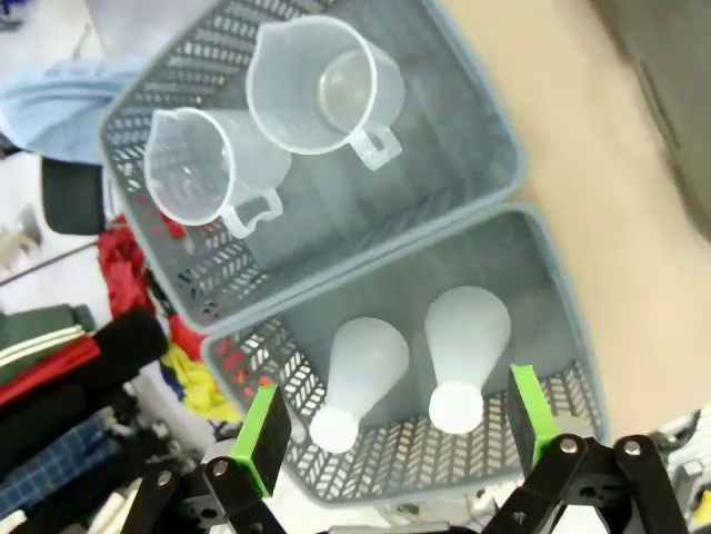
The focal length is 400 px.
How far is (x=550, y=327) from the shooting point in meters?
0.369

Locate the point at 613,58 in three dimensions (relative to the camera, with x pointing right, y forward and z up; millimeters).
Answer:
(226, 271, 191)

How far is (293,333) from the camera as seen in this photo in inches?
17.99

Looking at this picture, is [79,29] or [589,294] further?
[79,29]

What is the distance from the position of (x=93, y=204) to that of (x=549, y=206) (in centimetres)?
139.5

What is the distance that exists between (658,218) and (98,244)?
1.736m

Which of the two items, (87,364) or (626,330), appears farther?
(87,364)

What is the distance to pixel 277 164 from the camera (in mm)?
358

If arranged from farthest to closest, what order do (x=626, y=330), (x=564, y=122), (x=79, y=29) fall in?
1. (x=79, y=29)
2. (x=626, y=330)
3. (x=564, y=122)

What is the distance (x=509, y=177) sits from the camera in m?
0.238

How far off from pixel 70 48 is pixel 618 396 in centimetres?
250.3

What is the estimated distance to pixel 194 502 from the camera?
0.294 ft

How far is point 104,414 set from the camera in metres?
1.015

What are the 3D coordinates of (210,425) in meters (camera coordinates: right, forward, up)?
(-0.818, 2.020, -0.836)

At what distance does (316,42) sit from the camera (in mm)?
279

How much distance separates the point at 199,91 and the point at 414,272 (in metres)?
0.285

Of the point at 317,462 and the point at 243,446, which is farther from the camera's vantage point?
the point at 317,462

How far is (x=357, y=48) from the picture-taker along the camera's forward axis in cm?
32.5

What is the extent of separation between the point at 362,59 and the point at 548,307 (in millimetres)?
293

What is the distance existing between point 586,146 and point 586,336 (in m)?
0.176

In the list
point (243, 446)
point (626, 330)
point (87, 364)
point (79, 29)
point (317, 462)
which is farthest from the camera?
point (79, 29)

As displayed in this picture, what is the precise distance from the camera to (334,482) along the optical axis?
1.325 ft

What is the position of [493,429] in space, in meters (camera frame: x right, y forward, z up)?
(0.134, 0.364, -0.154)
